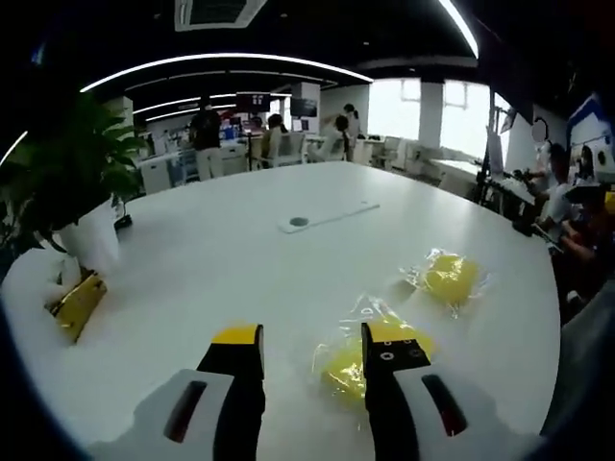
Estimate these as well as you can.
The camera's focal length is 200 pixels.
**Could you estimate how far the spot at pixel 406,179 is from the camera in meters?**
0.87 metres.

**Using depth, how far is the spot at pixel 406,179 from the spot at pixel 331,205 in meters?**
0.55 metres.

**Check whether the distance from the camera to the spot at pixel 323,141 is below 5 metres.**
Yes.

**From the camera, how far is the spot at pixel 429,107 in meters?**
3.69 metres.

**i need the depth for the spot at pixel 218,115
Give it in meters.**
2.16 metres.

**Quick one: the spot at pixel 433,301 nearer the lens than the spot at pixel 331,205?**
Yes.

**How far from the spot at pixel 323,141 is the spot at pixel 218,115 in meters?**
1.62 metres.

**What is the direct line distance between the spot at pixel 433,301 and the spot at pixel 429,107 in meters?**
5.38 metres.

